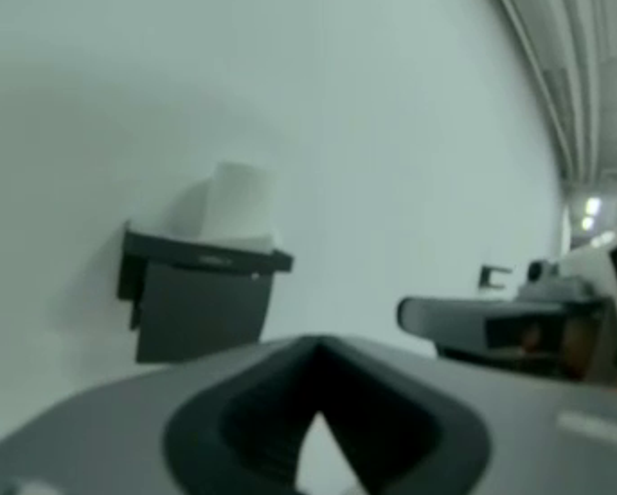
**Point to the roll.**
(236,202)

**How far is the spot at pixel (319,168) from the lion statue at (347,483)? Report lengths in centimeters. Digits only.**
No lion statue in view

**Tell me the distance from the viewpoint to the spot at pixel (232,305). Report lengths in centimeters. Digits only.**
27.2

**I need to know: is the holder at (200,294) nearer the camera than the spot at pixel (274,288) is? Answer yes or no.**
Yes

